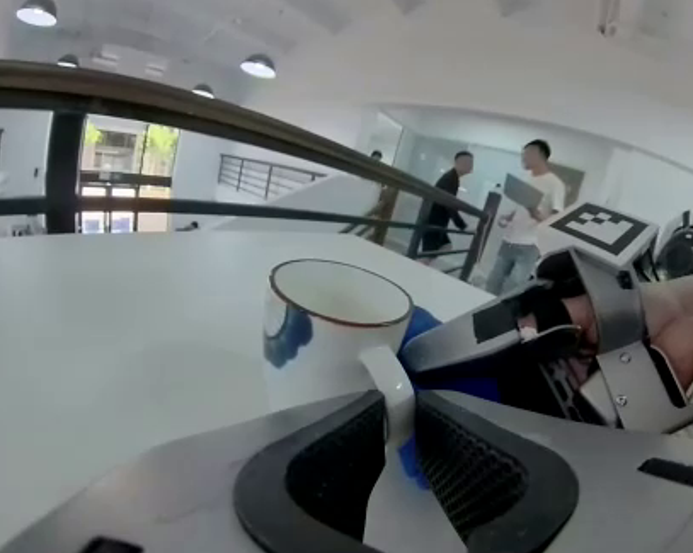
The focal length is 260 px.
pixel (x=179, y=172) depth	500 cm
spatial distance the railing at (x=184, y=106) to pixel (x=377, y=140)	416 cm
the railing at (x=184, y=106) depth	43 cm
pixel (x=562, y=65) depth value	163 cm
